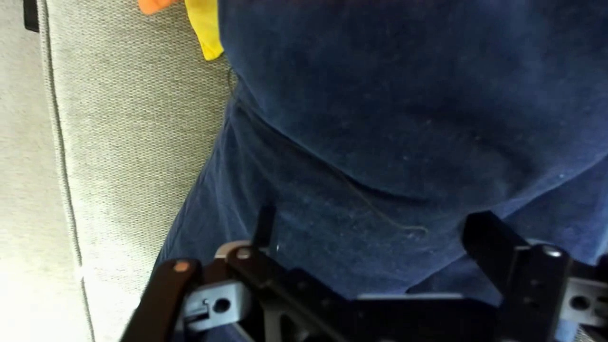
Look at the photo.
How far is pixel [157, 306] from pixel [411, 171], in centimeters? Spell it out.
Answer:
Ten centimetres
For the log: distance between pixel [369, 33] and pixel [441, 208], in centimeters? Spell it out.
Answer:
Seven centimetres
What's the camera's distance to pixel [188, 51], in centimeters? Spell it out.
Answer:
Thirty-three centimetres
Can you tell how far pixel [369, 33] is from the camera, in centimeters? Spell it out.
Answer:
Eleven centimetres
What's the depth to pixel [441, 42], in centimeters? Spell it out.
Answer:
Eleven centimetres
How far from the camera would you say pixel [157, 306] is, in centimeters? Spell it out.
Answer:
Nine centimetres
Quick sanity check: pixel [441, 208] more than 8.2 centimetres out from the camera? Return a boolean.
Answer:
True
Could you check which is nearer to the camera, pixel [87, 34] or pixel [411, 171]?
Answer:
Pixel [411, 171]
